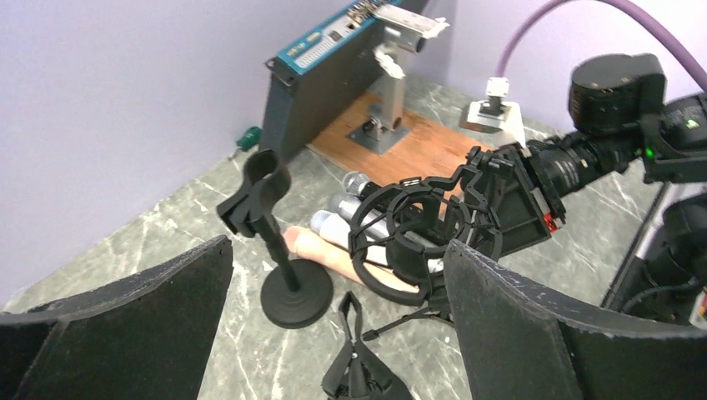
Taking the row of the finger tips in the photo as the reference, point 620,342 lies below it.
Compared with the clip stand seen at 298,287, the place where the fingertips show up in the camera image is higher.
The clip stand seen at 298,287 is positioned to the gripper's left.
